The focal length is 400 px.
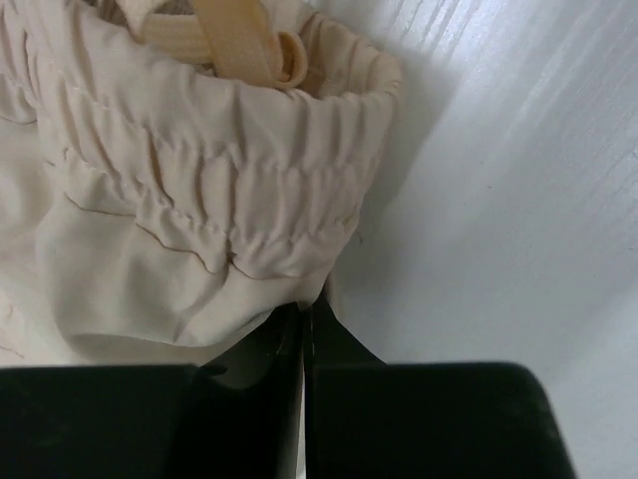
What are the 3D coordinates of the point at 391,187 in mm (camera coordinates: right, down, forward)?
(22, -18, 126)

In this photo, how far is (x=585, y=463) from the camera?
5.54 inches

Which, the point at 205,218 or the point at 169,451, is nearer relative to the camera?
the point at 169,451

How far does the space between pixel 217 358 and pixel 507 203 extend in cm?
8.8

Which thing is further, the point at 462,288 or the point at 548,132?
the point at 462,288

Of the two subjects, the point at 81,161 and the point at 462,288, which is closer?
the point at 81,161

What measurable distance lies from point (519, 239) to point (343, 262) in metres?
0.060

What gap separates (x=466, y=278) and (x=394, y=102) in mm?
63

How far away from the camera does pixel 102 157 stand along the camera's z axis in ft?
0.331

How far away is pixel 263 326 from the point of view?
0.334 feet

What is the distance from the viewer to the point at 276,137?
0.090 meters

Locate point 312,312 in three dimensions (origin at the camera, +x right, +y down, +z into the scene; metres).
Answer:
(-0.002, 0.020, 0.112)

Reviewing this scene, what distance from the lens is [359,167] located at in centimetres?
10.3

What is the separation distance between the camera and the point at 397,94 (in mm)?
101

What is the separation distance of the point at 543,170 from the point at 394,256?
2.09 inches

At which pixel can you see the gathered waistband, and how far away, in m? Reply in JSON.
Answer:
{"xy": [200, 200], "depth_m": 0.100}

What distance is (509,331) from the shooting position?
0.130 m

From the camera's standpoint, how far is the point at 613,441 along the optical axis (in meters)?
0.132
